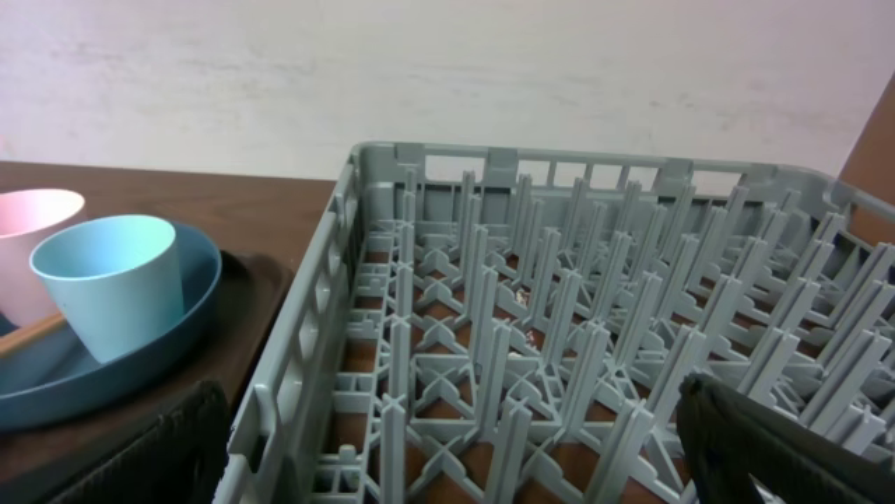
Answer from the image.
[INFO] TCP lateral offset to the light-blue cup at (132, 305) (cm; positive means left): 19.1
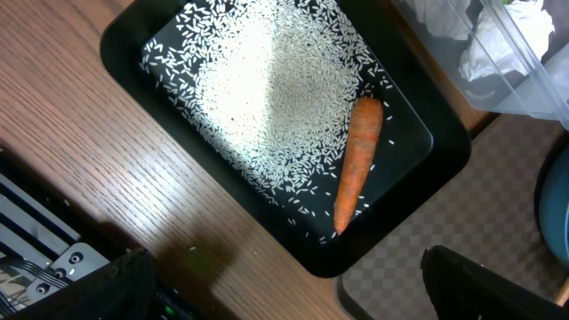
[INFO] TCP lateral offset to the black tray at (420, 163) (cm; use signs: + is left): -13.5
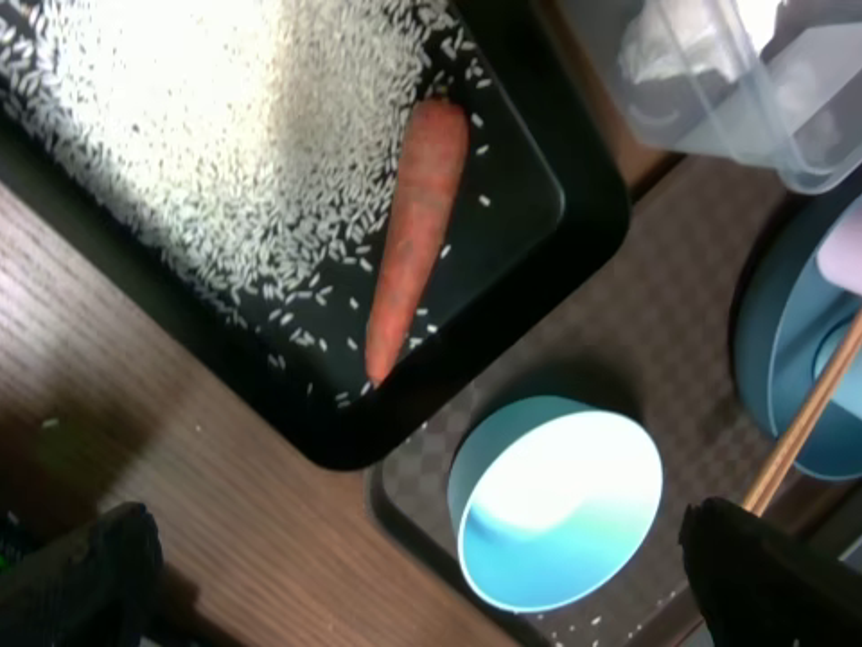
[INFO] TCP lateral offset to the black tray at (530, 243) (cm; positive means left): -5.8
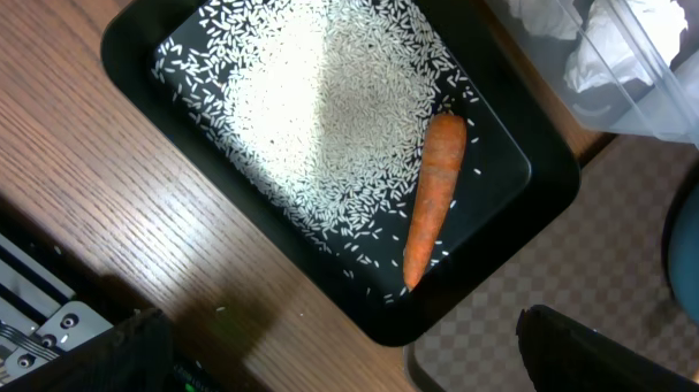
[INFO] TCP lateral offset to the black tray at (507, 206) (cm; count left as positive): -12.9
